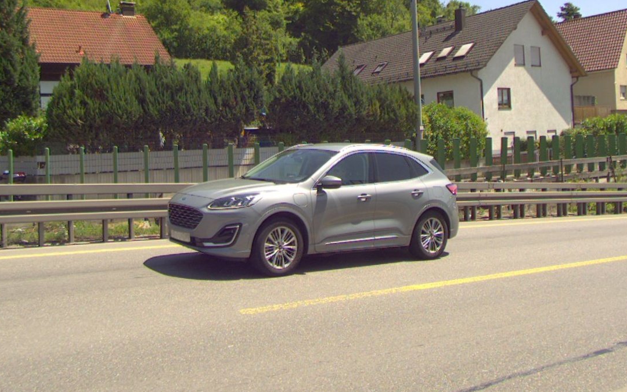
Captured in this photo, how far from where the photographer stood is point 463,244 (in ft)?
30.2

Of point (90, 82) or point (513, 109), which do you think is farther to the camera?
point (513, 109)

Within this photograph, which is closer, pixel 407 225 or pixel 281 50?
pixel 407 225

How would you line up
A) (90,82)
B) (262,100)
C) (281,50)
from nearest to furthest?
(90,82) < (262,100) < (281,50)

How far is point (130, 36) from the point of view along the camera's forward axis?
32315 millimetres

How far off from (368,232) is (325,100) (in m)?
15.4

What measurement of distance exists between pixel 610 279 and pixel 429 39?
36.4 meters

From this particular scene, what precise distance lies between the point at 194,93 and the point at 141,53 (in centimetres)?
1363

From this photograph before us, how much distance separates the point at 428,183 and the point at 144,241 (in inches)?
176

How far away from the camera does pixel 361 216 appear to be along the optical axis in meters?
7.87

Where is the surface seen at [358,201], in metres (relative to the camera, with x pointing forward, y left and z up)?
(7.80, -0.58, -0.06)

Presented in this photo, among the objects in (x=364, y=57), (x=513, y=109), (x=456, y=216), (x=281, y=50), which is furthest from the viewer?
(x=281, y=50)

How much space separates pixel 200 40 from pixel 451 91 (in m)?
31.1

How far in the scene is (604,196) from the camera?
66.0ft

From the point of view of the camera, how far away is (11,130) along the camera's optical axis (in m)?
17.6

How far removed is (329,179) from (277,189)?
81 centimetres

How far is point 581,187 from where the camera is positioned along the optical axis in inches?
694

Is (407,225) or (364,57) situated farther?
(364,57)

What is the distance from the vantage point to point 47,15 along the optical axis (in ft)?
101

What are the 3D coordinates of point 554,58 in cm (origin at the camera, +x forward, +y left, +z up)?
(4243, -1688, 946)

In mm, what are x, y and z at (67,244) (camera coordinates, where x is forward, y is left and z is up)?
(8228, 3667, -715)

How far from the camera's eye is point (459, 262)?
830 centimetres

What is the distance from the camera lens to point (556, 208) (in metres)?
17.1
